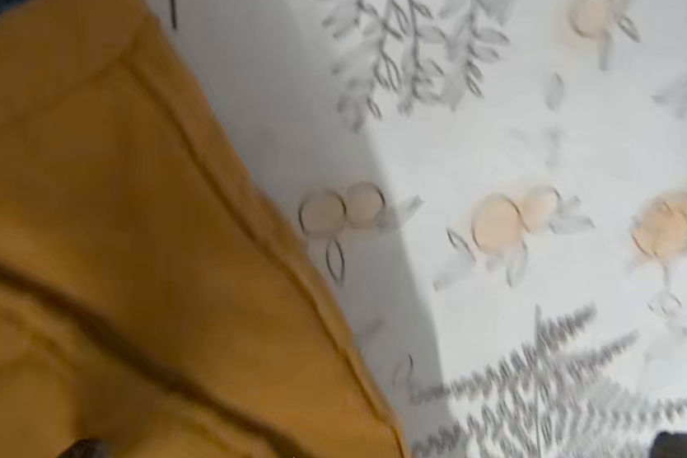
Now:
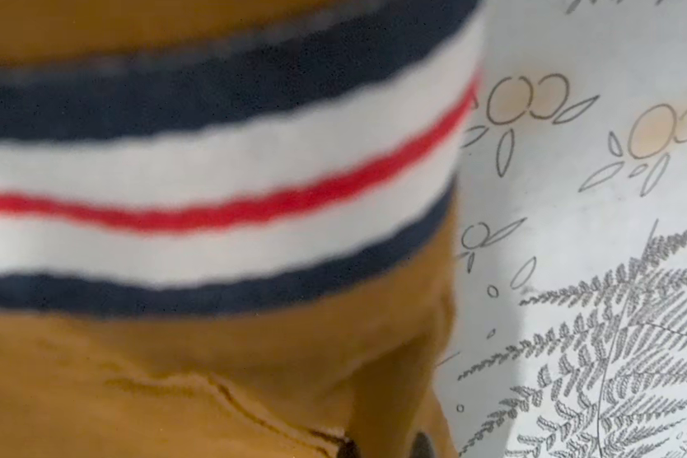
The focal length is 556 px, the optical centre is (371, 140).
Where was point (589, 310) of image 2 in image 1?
[495, 401]
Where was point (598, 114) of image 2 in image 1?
[426, 215]
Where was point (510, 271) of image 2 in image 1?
[385, 371]
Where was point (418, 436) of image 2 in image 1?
moved
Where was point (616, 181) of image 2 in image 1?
[474, 275]
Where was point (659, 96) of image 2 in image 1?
[490, 191]
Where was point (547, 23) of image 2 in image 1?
[335, 142]
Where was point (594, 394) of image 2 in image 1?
out of view
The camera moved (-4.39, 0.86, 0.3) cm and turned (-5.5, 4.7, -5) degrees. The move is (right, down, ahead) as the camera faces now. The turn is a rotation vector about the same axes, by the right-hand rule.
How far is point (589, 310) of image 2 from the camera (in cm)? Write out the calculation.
In image 1: (495, 401)
Lens distortion: small, but non-square pixels can throw off triangulation
Estimated depth ≈ 14.8 cm
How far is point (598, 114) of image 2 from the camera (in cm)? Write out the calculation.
In image 1: (426, 215)
Lens distortion: small
With the camera's turn undone = (426, 215) rotated by (5.5, -4.7, 5) degrees = (376, 163)
Parallax in x = 376 - 598 = -222 px
Pixels from centre = 376 - 371 = 5 px
Depth = (focal length * move right - pixels from centre * move ahead) / parallax = (556 * (-4.39) - 5 * 0.3) / (-222) = (-2440.84 - 1.5) / (-222) = -2442.34 / (-222) = 11.0 cm
